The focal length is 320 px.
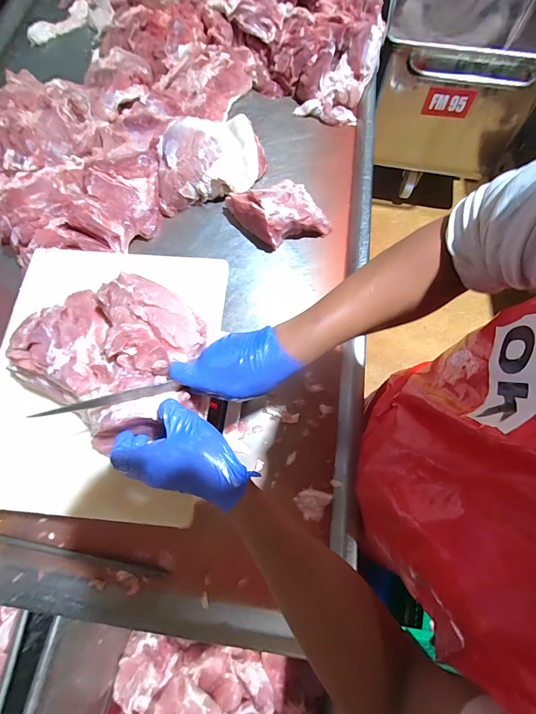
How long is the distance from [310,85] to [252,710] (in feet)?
5.637

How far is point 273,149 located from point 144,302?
2.142ft

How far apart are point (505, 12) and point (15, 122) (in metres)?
2.527

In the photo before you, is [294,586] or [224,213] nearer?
[294,586]

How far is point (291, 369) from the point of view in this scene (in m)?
0.342

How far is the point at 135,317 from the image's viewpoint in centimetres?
37.4

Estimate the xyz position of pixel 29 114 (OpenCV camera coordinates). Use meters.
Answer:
(-0.560, -0.568, 0.746)

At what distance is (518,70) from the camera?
1.183m

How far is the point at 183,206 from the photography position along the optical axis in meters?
0.740

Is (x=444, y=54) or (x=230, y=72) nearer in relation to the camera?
(x=230, y=72)

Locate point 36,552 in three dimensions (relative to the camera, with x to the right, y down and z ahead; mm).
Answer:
(-379, 321, 521)

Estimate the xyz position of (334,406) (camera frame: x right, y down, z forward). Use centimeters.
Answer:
(12.6, 9.4, 60.2)

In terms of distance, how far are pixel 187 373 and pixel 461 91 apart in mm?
1606

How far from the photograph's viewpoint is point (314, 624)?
27.0 centimetres

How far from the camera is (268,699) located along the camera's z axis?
0.925 meters

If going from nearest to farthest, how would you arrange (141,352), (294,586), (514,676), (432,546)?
1. (514,676)
2. (432,546)
3. (294,586)
4. (141,352)

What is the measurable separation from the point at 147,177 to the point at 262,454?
647 mm

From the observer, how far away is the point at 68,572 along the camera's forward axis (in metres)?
0.514

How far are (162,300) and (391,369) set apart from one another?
4.349ft

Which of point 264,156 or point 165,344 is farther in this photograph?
point 264,156

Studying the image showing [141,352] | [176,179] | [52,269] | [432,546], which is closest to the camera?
[432,546]

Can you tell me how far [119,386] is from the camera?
352mm

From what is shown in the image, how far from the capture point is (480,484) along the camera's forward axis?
22.4 cm
